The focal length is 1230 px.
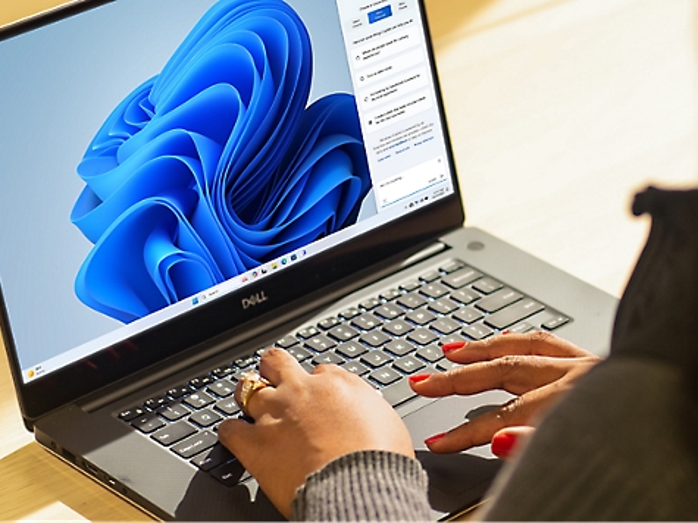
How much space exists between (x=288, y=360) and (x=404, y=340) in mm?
114

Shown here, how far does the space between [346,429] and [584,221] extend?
0.47 metres

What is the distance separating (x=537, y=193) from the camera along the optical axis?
126 centimetres

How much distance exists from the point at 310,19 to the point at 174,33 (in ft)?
0.40

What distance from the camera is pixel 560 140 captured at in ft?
4.45

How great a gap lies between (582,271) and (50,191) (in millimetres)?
483

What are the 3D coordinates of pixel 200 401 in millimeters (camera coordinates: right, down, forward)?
(-112, 107, 947)

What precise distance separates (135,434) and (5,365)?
0.62 ft

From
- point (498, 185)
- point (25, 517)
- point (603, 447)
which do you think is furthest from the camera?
point (498, 185)

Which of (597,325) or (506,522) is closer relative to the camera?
(506,522)

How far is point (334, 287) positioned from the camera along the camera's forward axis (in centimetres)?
108

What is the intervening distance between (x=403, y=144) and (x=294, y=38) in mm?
139

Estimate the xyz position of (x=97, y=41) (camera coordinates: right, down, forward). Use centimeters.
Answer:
(-19, -17, 95)

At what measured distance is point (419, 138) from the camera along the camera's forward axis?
1101mm

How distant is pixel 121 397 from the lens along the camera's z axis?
38.1 inches

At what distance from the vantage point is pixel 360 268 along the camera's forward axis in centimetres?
109

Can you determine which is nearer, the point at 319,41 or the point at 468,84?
the point at 319,41

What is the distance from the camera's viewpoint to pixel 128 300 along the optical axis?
0.97 metres

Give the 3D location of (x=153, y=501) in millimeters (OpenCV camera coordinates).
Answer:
(-133, 164, 851)

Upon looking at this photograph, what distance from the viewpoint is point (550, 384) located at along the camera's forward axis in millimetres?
892

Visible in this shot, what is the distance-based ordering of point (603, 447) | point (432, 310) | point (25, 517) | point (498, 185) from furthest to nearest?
point (498, 185) → point (432, 310) → point (25, 517) → point (603, 447)

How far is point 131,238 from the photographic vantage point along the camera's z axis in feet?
3.15

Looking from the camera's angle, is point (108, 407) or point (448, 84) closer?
point (108, 407)
